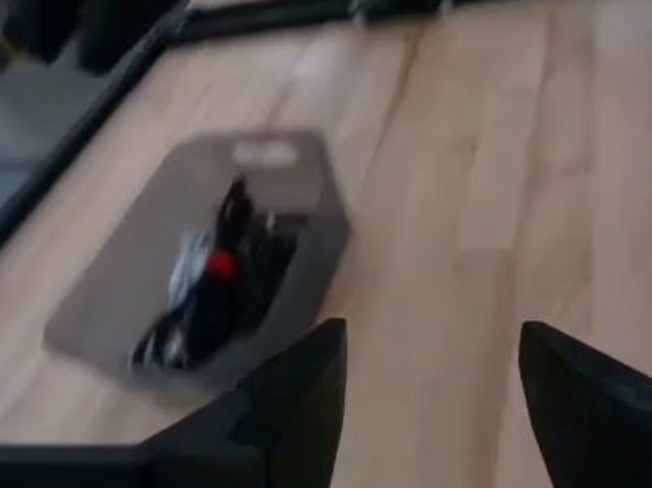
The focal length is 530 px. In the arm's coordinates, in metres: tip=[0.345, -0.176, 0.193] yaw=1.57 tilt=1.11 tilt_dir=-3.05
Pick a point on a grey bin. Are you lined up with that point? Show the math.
Grey bin: at (269, 161)
Going straight down, the gripper lands: below the picture
Offset right in the picture ≈ -0.133 m
Offset up in the picture ≈ 0.269 m
Picture right, in the arm's axes = (cos(yaw), sin(yaw)) = (cos(1.57), sin(1.57)) = (0.001, 1.000)
Picture up, in the arm's axes = (-sin(yaw), cos(yaw)) = (-1.000, 0.001)
Move = offset right * picture right + offset up * picture up = -0.133 * (0.001, 1.000) + 0.269 * (-1.000, 0.001) = (-0.269, -0.133) m
Target = tip + move = (0.345, -0.176) + (-0.269, -0.133) = (0.076, -0.309) m
Length of the move = sqrt((-0.269)^2 + (-0.133)^2) = 0.300 m
Lined up (within 0.02 m)? 0.300 >= 0.02, so no
